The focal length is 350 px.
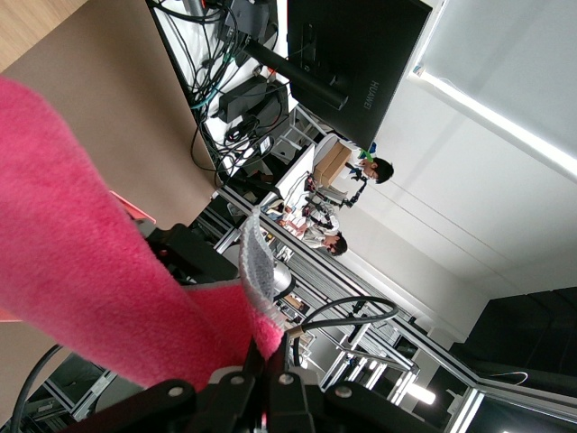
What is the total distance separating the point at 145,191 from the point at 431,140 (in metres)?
2.75

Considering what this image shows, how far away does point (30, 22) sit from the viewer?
0.50 metres

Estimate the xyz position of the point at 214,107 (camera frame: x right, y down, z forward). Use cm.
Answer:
(-23.1, -33.6, 104.1)

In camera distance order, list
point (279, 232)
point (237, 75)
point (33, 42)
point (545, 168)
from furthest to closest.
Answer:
point (545, 168) > point (279, 232) > point (237, 75) > point (33, 42)

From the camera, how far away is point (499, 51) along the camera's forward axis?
84.27 inches

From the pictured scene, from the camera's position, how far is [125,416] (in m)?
0.10

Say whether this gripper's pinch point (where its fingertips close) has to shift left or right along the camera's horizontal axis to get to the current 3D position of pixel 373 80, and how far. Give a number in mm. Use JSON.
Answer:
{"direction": "right", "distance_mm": 209}

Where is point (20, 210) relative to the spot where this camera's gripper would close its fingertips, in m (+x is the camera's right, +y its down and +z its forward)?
(-0.120, -0.067, 0.002)

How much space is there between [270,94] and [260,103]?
0.05 m

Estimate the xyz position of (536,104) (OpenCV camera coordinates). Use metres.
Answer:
(1.586, -0.751, 2.237)

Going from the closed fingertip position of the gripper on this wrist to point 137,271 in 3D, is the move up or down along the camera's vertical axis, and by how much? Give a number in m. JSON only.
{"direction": "up", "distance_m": 0.037}

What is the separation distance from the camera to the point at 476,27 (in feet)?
6.94

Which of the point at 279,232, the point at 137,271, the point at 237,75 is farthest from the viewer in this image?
the point at 279,232

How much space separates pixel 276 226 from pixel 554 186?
2498 mm

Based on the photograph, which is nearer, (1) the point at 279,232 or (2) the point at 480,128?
(1) the point at 279,232

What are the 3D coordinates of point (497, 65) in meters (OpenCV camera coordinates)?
(1.312, -0.988, 2.208)

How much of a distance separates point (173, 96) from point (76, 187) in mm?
776

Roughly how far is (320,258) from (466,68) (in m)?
1.92

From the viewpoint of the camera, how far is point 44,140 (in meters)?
0.18

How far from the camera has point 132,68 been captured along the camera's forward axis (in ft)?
2.34

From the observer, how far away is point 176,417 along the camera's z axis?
10.5 centimetres

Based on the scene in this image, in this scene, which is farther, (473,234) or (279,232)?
(473,234)

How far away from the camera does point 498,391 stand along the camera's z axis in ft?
3.91

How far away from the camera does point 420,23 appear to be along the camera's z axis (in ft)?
2.04

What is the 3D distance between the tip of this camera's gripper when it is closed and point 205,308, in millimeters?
43

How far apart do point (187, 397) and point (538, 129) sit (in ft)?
9.55

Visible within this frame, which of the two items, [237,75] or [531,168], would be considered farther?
[531,168]
